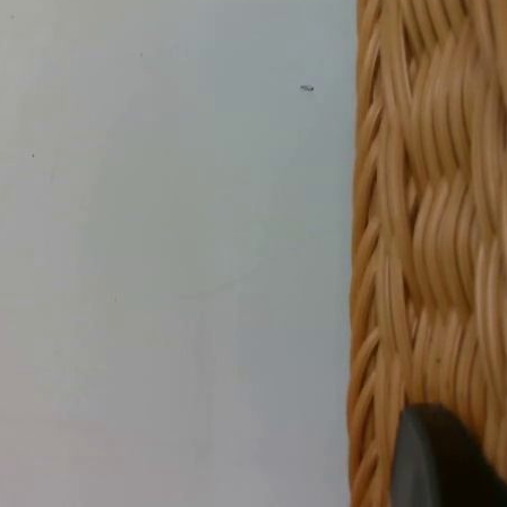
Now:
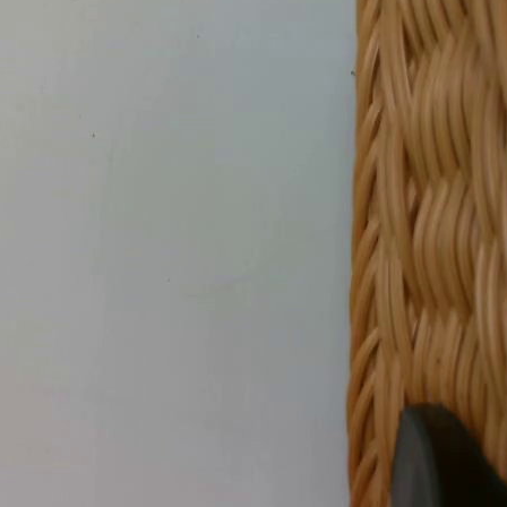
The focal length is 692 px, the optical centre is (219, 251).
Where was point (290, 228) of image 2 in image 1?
[238, 247]
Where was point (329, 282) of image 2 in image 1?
[280, 301]
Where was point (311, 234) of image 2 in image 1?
[260, 254]
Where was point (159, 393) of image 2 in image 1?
[102, 420]
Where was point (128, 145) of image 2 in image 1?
[67, 168]
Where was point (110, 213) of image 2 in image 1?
[49, 238]
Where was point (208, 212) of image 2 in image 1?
[152, 234]
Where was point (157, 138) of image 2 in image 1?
[98, 161]
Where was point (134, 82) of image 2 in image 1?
[72, 104]
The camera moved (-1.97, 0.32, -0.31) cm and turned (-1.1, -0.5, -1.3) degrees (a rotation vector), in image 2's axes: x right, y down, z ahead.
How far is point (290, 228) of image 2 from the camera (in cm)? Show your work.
Match in image 1: (238, 247)
Lens distortion: small
Corrected for the turn = (238, 247) rotated by (1.1, 0.5, 1.3) degrees = (244, 234)
Shift in x = 244 - 290 = -46 px
Pixels from centre = 244 - 219 = 25 px
Depth = (focal length * move right - pixels from centre * move ahead) / shift = (692 * (-1.97) - 25 * (-0.31)) / (-46) = (-1363.24 - (-7.75)) / (-46) = -1355.49 / (-46) = 29.5 cm
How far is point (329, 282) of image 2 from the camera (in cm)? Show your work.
Match in image 1: (280, 301)
Lens distortion: small
Corrected for the turn = (280, 301) rotated by (1.1, 0.5, 1.3) degrees = (285, 289)
Shift in x = 285 - 329 = -44 px
Pixels from centre = 285 - 219 = 66 px
Depth = (focal length * move right - pixels from centre * move ahead) / shift = (692 * (-1.97) - 66 * (-0.31)) / (-44) = (-1363.24 - (-20.46)) / (-44) = -1342.78 / (-44) = 30.5 cm
